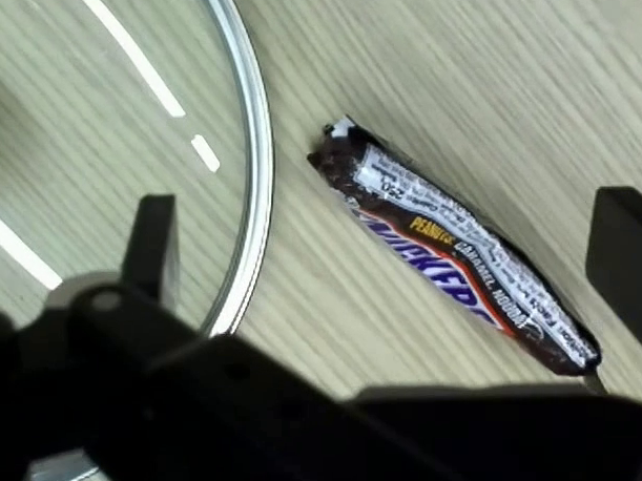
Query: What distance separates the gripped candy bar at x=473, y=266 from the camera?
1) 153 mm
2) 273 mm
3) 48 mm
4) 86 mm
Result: 2) 273 mm
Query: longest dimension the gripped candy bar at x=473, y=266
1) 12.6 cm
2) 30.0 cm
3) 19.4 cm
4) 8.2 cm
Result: 1) 12.6 cm
